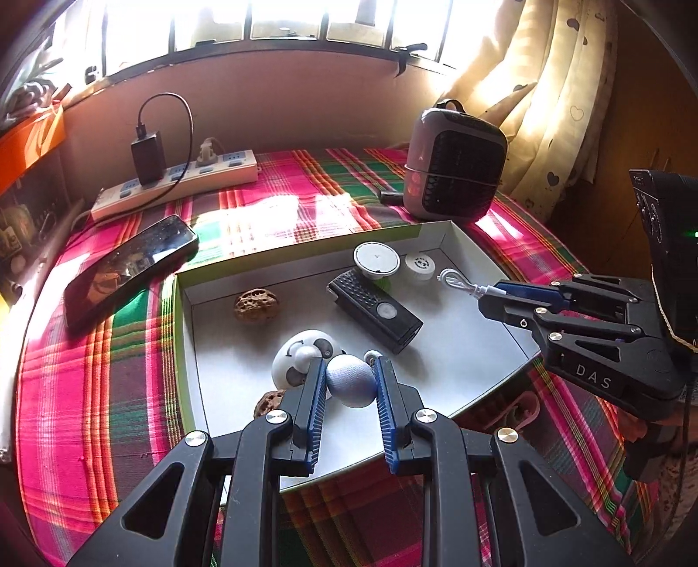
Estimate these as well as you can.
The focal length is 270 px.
**Question:** Which one's further back, the walnut at <256, 305> or the power strip at <207, 173>?
**Answer:** power strip

**Question:** Calculate the distance from the white panda toy at <301, 356> to the black phone at <130, 266>. I need it in millimetres. No need to be exact.
**Answer:** 189

**Question:** What's the camera's distance to the pale blue-grey ball at <351, 380> (millimetres)? No need to be exact.
**Answer:** 106

**Question:** How far does the black phone at <130, 266> lie from the point of view of this shot (millimetres)? No need to be exact.
**Answer:** 185

**Question:** The spot at pixel <210, 94> vs the shallow white tray at <475, 349>: is the first one nearer the camera? Return a boolean.
**Answer:** False

**Question:** depth from camera for the white panda toy at <301, 356>
I need it in millimetres. No need to be exact.
**Answer:** 143

**Question:** How far away from the viewer does the black remote at <374, 307> sit (millimetres)? No need to be exact.
**Answer:** 173

**Question:** Tell which is farther away: the spot at pixel <234, 182> or the spot at pixel <184, 324>.
**Answer:** spot at pixel <234, 182>

